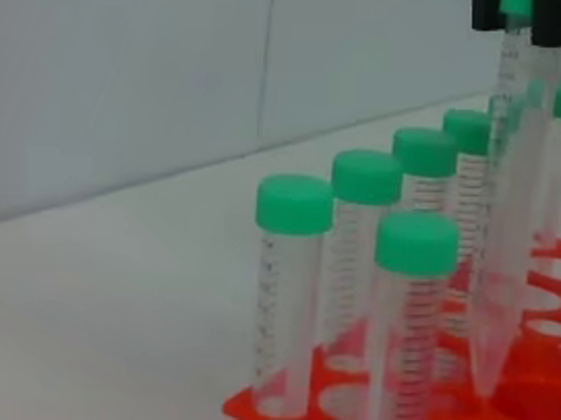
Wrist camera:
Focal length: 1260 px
Query: Please tell me the depth of the point at (158,313) as seen from the camera. (Unit: centimetres) Format: JSON
Result: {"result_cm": 52.7}
Query: I need the depth offset of the point at (299,92) relative to the point at (551,203), please. (Unit: centimetres) Format: JSON
Result: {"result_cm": 27.5}
Query: Distance between the point at (303,135) and the point at (3,309) please
(Unit: centimetres) Format: JSON
Result: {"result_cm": 29.9}
